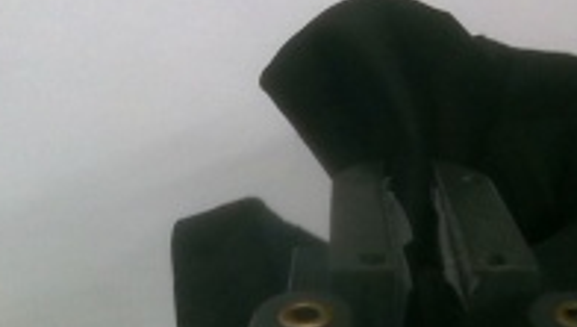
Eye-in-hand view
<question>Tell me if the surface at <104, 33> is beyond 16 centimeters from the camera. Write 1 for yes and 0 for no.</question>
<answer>1</answer>
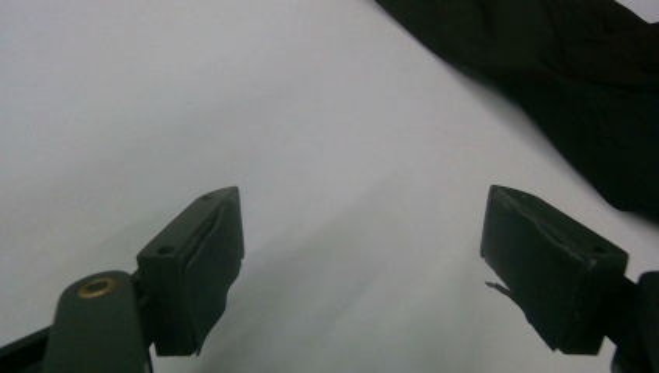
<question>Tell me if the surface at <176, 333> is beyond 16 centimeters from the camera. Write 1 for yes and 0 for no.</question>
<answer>0</answer>
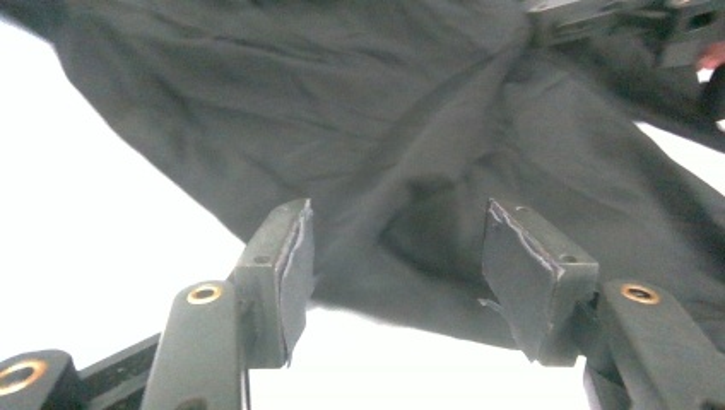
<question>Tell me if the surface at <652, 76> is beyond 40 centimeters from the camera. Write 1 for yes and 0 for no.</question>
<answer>0</answer>
